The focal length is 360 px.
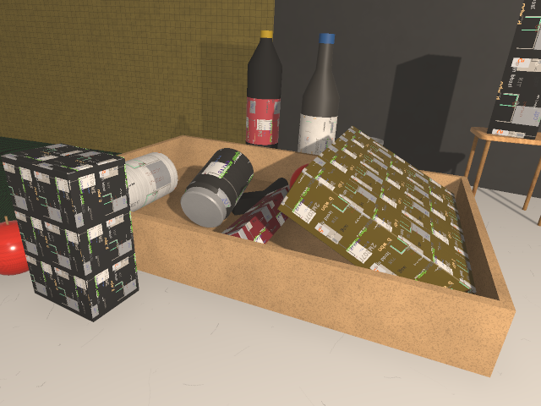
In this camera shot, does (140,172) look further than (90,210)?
Yes

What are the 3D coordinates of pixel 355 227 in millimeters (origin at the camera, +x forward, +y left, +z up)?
(373, -88, -26)

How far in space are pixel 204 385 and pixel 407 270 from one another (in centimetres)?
22.3

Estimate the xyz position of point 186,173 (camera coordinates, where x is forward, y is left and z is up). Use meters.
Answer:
(0.805, 0.188, 0.065)

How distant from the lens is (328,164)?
1.387ft

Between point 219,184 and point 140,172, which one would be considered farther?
point 140,172

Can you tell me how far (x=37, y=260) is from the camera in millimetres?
376

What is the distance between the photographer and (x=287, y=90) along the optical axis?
111.2 cm

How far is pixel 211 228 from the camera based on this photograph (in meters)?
0.564

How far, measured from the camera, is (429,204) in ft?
1.630

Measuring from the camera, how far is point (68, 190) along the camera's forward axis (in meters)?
0.311

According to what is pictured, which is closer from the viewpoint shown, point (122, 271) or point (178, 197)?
point (122, 271)

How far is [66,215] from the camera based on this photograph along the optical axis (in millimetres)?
325

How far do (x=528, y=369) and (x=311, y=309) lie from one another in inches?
8.23

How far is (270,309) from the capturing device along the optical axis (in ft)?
1.300

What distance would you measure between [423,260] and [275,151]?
1.486 ft

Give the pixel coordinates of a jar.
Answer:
(217, 188)

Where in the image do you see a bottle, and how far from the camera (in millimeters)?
(264, 94), 889 millimeters

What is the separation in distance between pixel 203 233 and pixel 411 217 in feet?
0.789

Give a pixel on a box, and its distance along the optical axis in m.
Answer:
(74, 226), 0.325 m
